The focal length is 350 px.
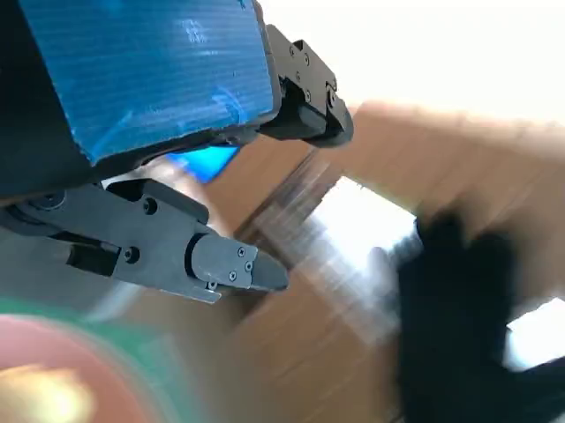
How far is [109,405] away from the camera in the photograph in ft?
0.879

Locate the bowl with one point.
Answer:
(52, 370)

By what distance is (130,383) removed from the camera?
279mm

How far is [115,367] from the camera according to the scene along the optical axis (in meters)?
0.281

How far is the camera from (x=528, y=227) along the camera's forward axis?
1.973m

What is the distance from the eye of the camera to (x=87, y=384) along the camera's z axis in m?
0.268

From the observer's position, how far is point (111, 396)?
0.271m

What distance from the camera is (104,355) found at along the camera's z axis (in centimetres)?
28.0

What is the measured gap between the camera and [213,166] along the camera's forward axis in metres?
1.306
